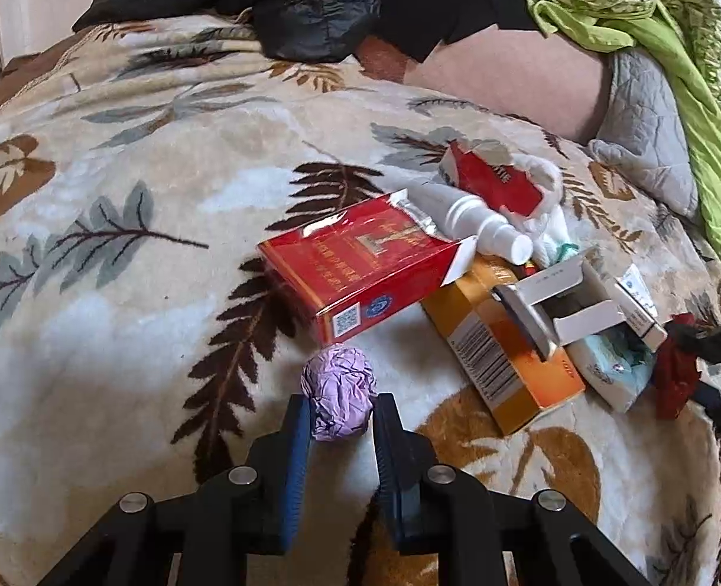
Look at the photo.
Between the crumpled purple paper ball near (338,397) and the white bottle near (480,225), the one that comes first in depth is the crumpled purple paper ball.
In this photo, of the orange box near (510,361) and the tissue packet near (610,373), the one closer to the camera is the orange box.
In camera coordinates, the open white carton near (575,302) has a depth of one hundred thirty millimetres.
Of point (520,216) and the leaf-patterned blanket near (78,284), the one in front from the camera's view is the leaf-patterned blanket near (78,284).
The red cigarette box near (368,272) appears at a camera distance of one hundred forty-three millimetres.
